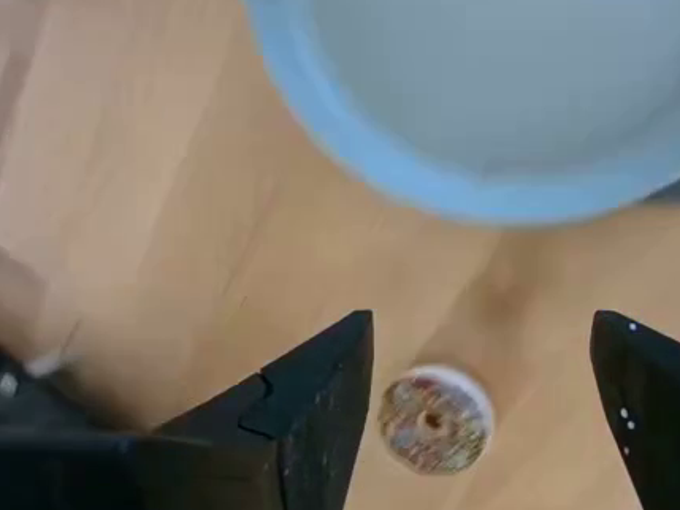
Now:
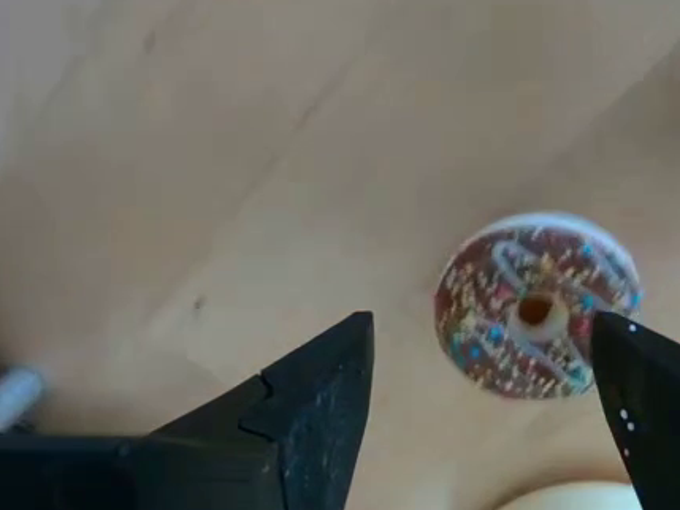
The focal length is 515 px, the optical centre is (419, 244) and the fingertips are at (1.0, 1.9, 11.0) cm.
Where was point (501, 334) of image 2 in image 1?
[411, 433]
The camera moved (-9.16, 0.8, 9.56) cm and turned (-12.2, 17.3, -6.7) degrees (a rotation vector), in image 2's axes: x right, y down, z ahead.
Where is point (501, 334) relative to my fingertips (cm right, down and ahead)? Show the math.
In image 1: (411, 433)
Lens distortion: small
Without the rotation = (411, 433) rotated by (12.2, -17.3, 6.7) degrees = (238, 311)
Shift in x = 238 − 501 = -263 px
Pixels from centre = 238 − 419 = -181 px
Depth = (focal length × move right − pixels from centre × move ahead) ÷ shift = (515 × (-9.16) − (-181) × 9.56) ÷ (-263) = (-4717.4 − (-1730.36)) ÷ (-263) = -2987.04 ÷ (-263) = 11.4 cm
Right of the camera = (x − centre x) × depth ÷ focal length = (501 − 419) × 11.4 ÷ 515 = 1.8 cm
Down from the camera = (y − centre y) × depth ÷ focal length = (334 − 244) × 11.4 ÷ 515 = 2.0 cm
Offset = (right, down, depth) − fingertips = (1.8, 2.0, 11.4) − (1.0, 1.9, 11.0) = (0.8, 0.1, 0.4) cm
Between the fingers? yes
